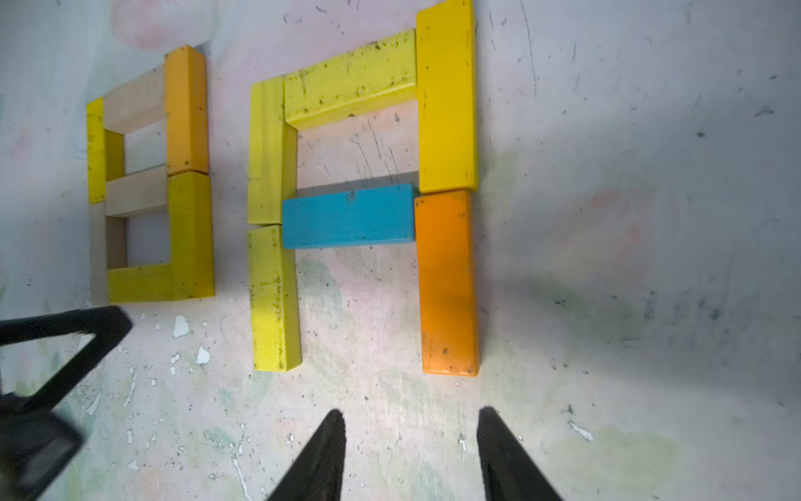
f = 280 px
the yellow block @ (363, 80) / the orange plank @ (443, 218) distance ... 9.3 cm
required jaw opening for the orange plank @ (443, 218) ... 2.9 cm
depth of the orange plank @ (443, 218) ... 14.9 cm
